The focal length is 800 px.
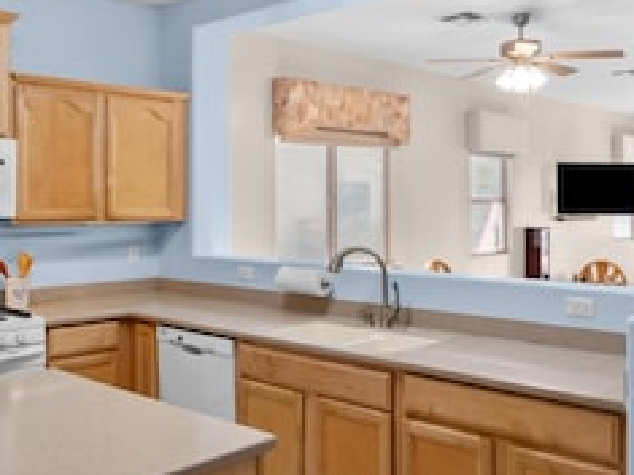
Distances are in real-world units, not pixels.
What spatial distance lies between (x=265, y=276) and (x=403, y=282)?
0.94 meters

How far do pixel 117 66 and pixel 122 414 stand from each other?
3.10m

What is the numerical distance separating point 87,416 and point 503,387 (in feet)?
4.10

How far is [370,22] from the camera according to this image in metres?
5.29

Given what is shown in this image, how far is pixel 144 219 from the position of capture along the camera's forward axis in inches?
175

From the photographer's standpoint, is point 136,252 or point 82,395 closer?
point 82,395

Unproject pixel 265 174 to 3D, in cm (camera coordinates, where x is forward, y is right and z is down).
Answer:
(554, -36, -45)

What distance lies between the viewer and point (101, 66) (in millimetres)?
4569

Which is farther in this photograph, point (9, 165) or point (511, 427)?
point (9, 165)

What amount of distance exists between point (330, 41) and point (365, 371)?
3536mm

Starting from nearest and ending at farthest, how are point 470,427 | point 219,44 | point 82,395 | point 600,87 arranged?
point 82,395, point 470,427, point 219,44, point 600,87

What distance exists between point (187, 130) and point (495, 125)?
387cm

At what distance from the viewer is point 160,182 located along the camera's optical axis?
4495 millimetres

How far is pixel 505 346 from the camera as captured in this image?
306cm

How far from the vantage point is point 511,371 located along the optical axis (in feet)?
8.62

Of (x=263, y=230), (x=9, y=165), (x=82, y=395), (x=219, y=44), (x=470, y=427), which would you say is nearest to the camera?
(x=82, y=395)

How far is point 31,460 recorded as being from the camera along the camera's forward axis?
65.4 inches

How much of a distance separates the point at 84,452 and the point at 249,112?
3.96 meters

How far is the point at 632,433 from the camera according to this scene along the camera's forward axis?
219 cm

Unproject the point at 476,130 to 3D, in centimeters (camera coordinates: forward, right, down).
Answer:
(742, 148, -101)

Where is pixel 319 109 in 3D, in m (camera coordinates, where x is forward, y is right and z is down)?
(5.75, 0.02, -0.94)

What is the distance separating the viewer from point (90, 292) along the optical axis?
178 inches

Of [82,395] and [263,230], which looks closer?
[82,395]
